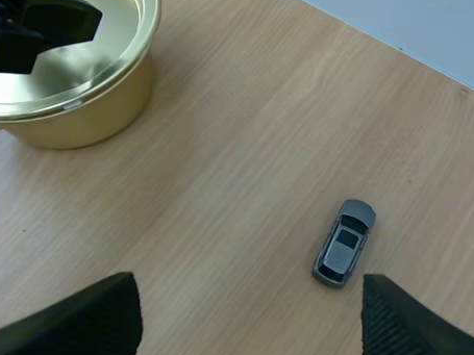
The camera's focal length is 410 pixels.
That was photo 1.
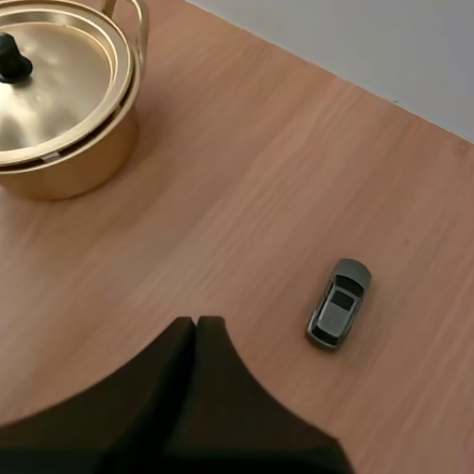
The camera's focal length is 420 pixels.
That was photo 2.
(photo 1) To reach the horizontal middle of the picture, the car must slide left.
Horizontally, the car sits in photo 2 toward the right.
